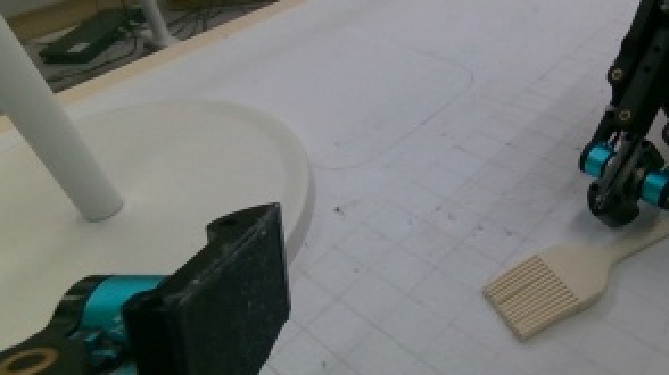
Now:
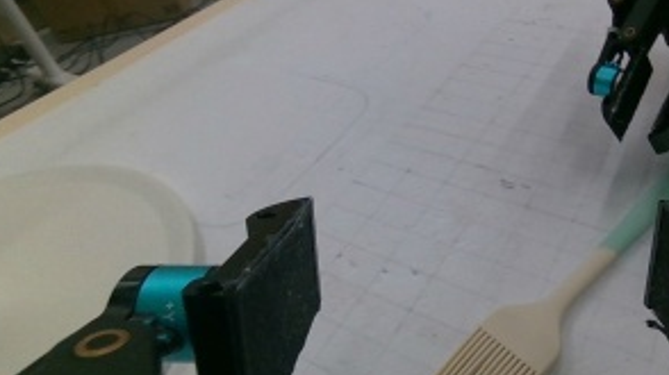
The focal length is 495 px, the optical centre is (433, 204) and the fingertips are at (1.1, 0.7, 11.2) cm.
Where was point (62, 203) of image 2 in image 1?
[195, 129]
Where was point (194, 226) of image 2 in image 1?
[308, 164]
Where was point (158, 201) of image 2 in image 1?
[278, 138]
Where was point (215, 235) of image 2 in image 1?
[324, 175]
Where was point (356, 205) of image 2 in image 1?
[456, 168]
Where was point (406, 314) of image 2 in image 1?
[498, 268]
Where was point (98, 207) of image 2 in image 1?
[227, 137]
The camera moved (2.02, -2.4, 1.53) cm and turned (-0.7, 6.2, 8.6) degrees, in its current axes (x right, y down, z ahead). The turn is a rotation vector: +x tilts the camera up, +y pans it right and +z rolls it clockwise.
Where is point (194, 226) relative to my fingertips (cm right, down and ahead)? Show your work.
Match in image 1: (308, 164)
Lens distortion: small
Without the rotation = (308, 164) rotated by (0.7, -6.2, -8.6) degrees = (244, 180)
Disparity in x = 244 - 194 = 50 px
Pixels from centre = 244 - 433 = -189 px
Depth = (focal length × move right - pixels from centre × move ahead) / disparity = (495 × 2.02 - (-189) × 1.53) / 50 = (999.9 - (-289.17)) / 50 = 1289.07 / 50 = 25.8 cm
Right of the camera = (x - centre x) × depth / focal length = (194 - 433) × 25.8 / 495 = -12.5 cm
Down from the camera = (y - centre y) × depth / focal length = (226 - 204) × 25.8 / 495 = 1.1 cm
From the fingertips = (right, down, depth) - fingertips = (-12.5, 1.1, 25.8) - (1.1, 0.7, 11.2) = (-13.6, 0.4, 14.6) cm
Between the fingers? no
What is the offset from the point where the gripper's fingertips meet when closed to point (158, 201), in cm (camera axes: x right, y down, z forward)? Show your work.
Match in image 1: (278, 138)
Lens distortion: small
Without the rotation = (278, 138) rotated by (0.7, -6.2, -8.6) degrees = (208, 158)
Disparity in x = 208 - 158 = 50 px
Pixels from centre = 208 - 433 = -225 px
Depth = (focal length × move right - pixels from centre × move ahead) / disparity = (495 × 2.02 - (-225) × 1.53) / 50 = (999.9 - (-344.25)) / 50 = 1344.15 / 50 = 26.9 cm
Right of the camera = (x - centre x) × depth / focal length = (158 - 433) × 26.9 / 495 = -14.9 cm
Down from the camera = (y - centre y) × depth / focal length = (201 - 204) × 26.9 / 495 = -0.2 cm
From the fingertips = (right, down, depth) - fingertips = (-14.9, -0.2, 26.9) - (1.1, 0.7, 11.2) = (-16.0, -0.9, 15.7) cm
Between the fingers? no
